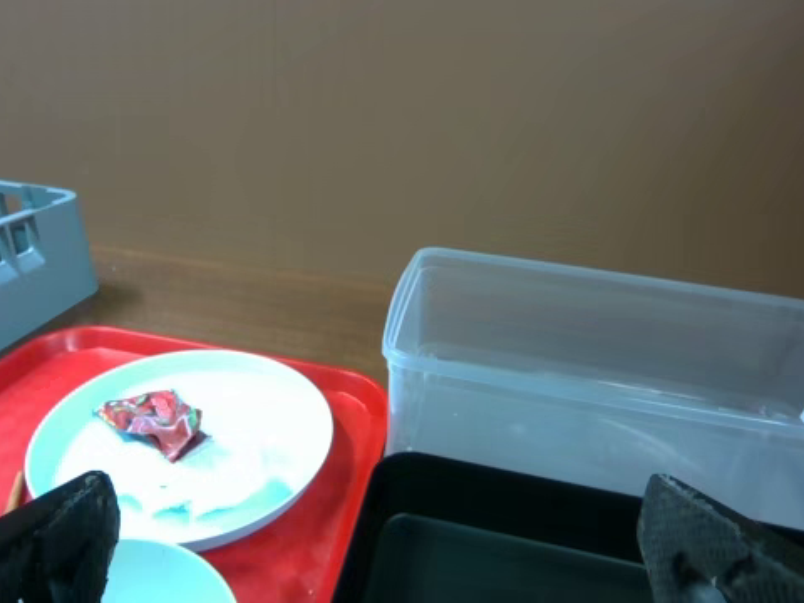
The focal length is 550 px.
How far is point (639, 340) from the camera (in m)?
0.44
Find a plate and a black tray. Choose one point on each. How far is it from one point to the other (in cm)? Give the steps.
Plate: pixel (247, 471), depth ≈ 34.5 cm
Black tray: pixel (474, 533), depth ≈ 31.8 cm
Offset across the image ≈ 14.3 cm
Depth offset = 34.5 − 31.8 = 2.7 cm
Total distance = √(offset across the image² + depth offset²) = √(14.3² + 2.7²) = 14.6 cm
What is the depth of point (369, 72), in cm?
54.6
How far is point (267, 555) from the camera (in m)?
0.30
